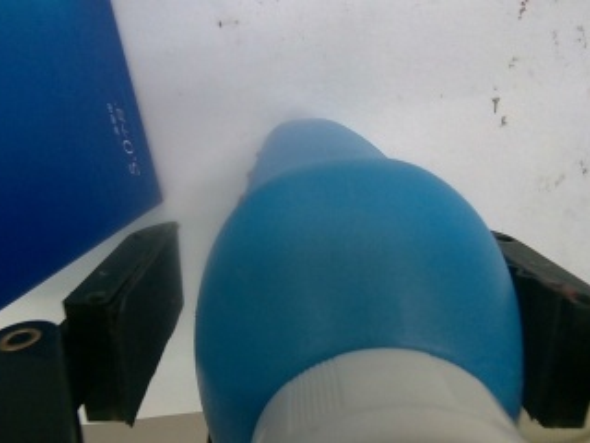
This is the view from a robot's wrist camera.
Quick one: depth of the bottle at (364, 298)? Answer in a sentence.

The bottle at (364, 298) lies at roughly 5.2 cm from the camera.

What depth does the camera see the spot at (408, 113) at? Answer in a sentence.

Judging by eye, the spot at (408, 113) is 20.9 cm from the camera.

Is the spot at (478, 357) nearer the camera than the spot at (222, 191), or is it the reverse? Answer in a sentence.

Of the spot at (478, 357) and the spot at (222, 191), the camera is closer to the spot at (478, 357).

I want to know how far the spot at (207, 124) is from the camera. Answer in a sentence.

From where the picture was taken, the spot at (207, 124) is about 20.7 cm away.

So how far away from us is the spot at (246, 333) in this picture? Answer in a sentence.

The spot at (246, 333) sits 6.3 cm from the camera.

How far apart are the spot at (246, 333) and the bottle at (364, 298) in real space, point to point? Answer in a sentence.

Taking depth into account, the spot at (246, 333) and the bottle at (364, 298) are 2.2 cm apart.

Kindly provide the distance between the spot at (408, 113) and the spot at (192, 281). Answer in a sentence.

The segment joining the spot at (408, 113) and the spot at (192, 281) has a length of 15.0 cm.

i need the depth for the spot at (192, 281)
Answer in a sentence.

The spot at (192, 281) is at a depth of 23.0 cm.

